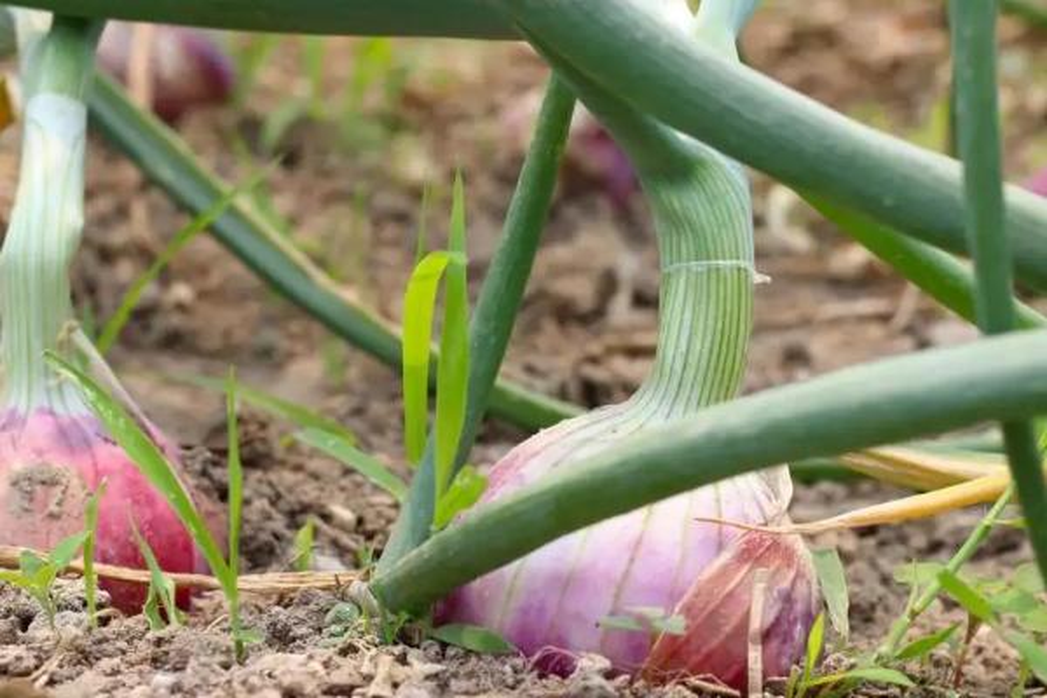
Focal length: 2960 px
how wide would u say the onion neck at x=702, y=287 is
16 mm
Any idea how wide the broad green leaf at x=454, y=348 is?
5 mm
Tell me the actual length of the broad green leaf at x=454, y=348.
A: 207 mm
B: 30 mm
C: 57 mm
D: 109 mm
C
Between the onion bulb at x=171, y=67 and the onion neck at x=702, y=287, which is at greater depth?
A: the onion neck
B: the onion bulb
B
